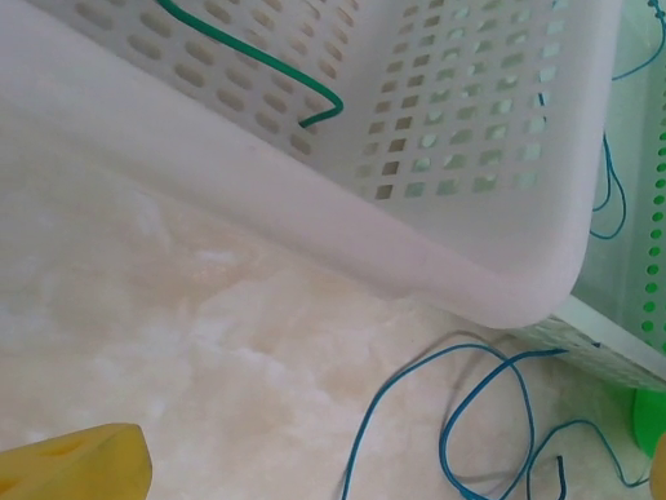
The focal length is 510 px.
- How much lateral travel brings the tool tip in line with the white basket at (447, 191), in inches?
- 0.6 in to the right.
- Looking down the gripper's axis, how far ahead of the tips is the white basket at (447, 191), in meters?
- Roughly 0.101 m ahead of the tips.
